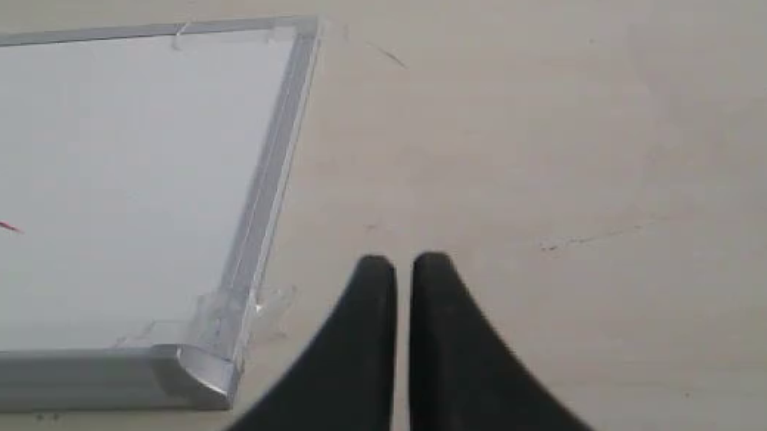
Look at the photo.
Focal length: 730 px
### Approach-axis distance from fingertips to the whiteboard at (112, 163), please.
Something like 11.1in.

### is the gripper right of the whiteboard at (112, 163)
Yes

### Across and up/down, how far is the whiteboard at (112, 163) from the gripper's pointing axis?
The gripper should go 6.5in left and 4.0in down.

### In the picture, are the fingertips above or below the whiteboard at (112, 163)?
In the picture, the fingertips are below the whiteboard at (112, 163).

